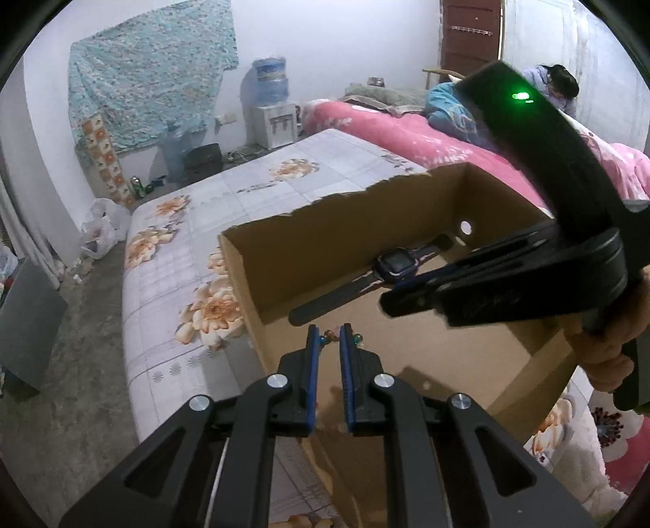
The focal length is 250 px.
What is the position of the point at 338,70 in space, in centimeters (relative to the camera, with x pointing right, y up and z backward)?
(10.6, 170.9, -157.4)

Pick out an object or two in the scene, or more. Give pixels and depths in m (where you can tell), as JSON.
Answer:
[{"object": "cardboard box", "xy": [366, 215], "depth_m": 0.239}, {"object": "water dispenser", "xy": [268, 111]}, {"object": "floral-covered bed", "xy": [228, 195], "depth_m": 0.439}, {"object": "pink bed", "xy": [406, 130], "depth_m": 0.533}, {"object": "person", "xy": [557, 81]}]

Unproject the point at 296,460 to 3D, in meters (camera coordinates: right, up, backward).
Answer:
(-0.024, -0.155, -0.164)

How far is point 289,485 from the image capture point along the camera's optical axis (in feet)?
0.487

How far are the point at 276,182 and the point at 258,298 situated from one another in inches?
11.60

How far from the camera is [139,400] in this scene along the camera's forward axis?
0.187 meters

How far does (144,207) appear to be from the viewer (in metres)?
0.449

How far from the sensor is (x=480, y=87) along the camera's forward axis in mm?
77

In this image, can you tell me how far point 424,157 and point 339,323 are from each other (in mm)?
419

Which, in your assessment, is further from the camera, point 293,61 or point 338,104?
point 293,61

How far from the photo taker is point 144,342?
0.762ft

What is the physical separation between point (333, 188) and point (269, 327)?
0.925 ft

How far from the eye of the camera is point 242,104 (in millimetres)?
1515

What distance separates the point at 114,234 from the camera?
1086 mm

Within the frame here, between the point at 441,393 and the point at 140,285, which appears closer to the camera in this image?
the point at 441,393

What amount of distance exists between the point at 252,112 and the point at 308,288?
1.904 m

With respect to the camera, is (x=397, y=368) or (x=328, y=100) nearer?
(x=397, y=368)

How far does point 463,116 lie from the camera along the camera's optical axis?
1.732ft
